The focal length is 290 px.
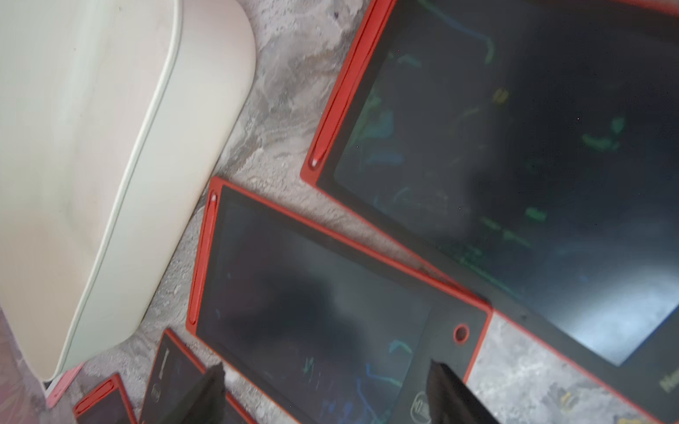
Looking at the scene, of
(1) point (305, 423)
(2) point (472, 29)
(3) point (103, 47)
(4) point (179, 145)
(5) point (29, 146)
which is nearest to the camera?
(2) point (472, 29)

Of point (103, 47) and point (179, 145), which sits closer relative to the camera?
point (179, 145)

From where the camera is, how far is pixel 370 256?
0.19 metres

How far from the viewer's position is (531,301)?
0.16 meters

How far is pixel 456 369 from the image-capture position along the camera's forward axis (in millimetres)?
175

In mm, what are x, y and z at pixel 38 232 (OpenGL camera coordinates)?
(-383, -24, -352)

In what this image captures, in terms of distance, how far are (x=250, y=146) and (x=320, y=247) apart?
9.6 centimetres

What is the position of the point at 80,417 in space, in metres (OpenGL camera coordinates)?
(-0.358, -0.264, -0.382)

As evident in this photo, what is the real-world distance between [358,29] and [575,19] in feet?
0.36

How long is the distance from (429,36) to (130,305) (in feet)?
1.04

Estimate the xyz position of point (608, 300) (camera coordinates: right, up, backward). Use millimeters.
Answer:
(126, -39, -145)

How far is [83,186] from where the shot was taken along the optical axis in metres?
0.34

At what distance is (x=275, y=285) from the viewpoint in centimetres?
22.9

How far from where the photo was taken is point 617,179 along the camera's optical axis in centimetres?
14.1

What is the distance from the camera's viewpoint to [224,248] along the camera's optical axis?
0.818 feet

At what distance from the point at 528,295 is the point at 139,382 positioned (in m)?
0.40

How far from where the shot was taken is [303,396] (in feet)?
0.74

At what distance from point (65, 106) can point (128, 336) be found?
26.2 centimetres

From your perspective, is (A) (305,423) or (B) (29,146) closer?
(A) (305,423)

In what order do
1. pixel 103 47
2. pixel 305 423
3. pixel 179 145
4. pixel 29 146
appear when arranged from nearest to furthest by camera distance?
1. pixel 179 145
2. pixel 305 423
3. pixel 103 47
4. pixel 29 146

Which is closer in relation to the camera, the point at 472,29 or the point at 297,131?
the point at 472,29

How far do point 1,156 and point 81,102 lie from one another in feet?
0.35

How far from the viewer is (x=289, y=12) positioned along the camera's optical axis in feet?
0.68
